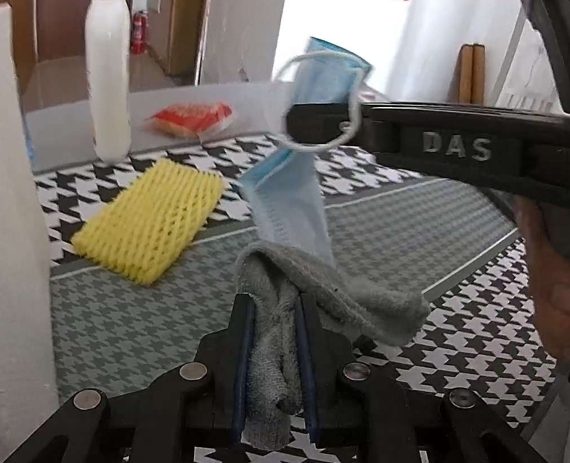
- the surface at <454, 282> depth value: 25.0cm.
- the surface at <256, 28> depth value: 133.2cm.
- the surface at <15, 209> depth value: 12.8cm.
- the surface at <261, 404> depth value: 9.2cm.
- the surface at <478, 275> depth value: 26.1cm.
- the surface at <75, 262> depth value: 19.9cm.
